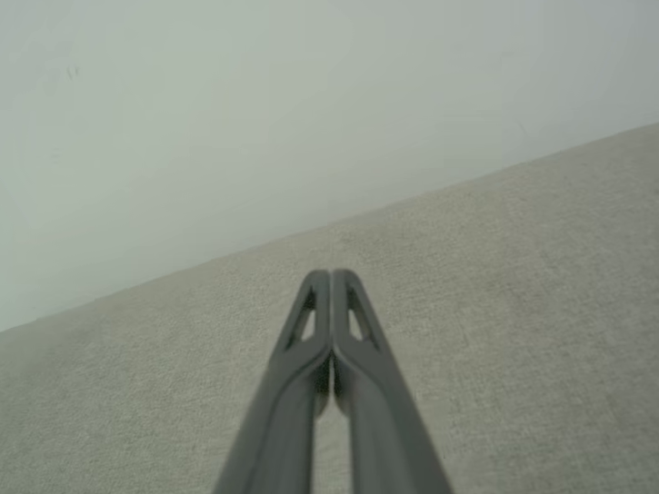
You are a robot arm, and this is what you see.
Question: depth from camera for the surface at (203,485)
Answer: 23.7 cm

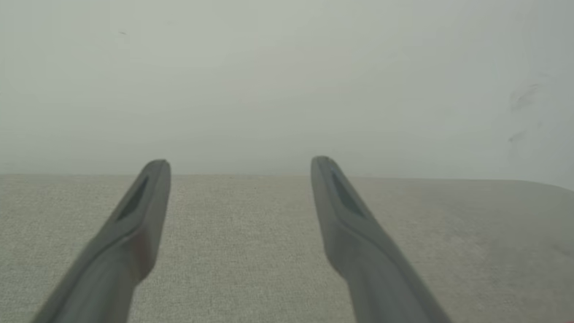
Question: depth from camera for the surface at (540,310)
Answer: 34.0 cm

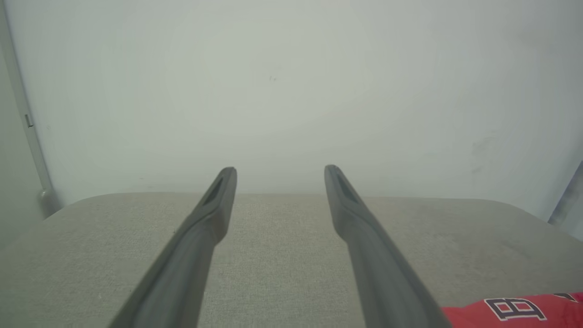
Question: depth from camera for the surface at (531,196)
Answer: 87.1 cm

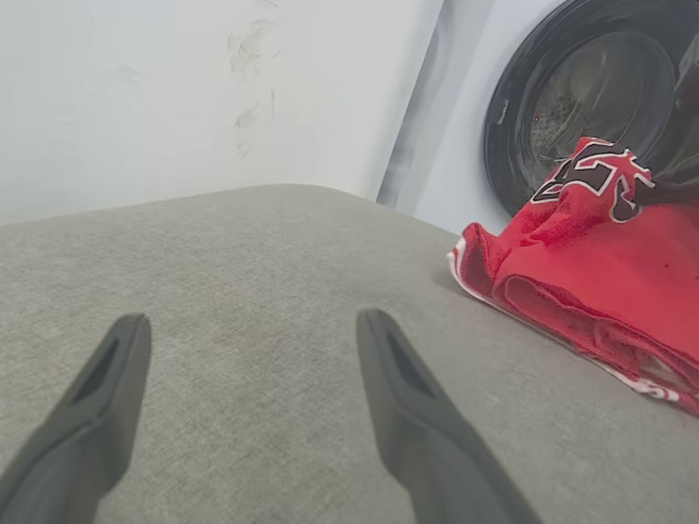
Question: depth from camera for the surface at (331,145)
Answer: 94.9 cm

